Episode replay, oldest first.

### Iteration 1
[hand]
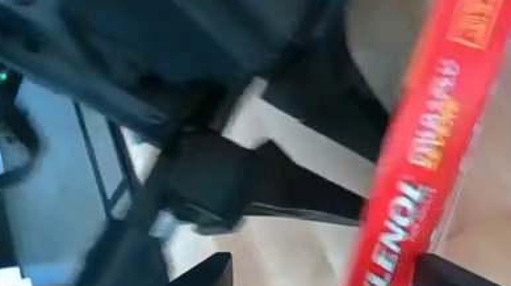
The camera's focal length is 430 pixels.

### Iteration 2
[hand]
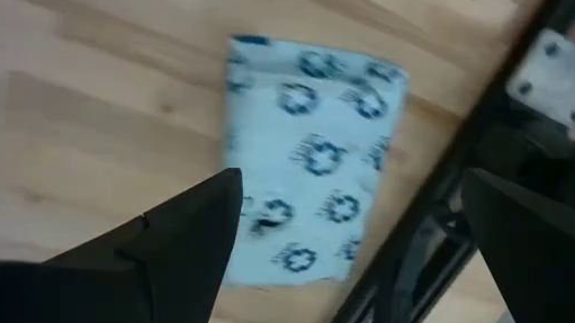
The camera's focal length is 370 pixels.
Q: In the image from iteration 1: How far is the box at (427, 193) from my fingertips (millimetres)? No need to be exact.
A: Looks like 31 millimetres.
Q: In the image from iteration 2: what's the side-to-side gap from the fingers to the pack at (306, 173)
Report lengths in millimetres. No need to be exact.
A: It comes to 25 millimetres left.
